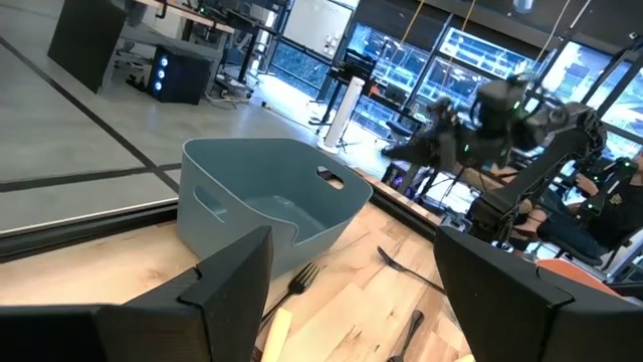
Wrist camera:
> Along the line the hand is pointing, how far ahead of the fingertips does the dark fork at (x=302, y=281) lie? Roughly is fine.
0.27 m
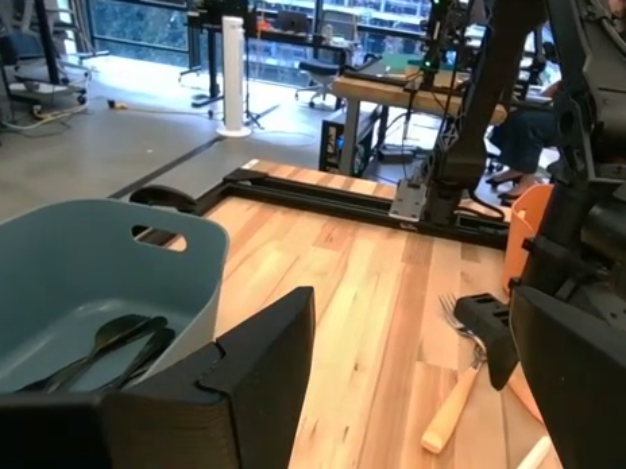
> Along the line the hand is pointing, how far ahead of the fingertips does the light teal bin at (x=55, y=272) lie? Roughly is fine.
0.28 m
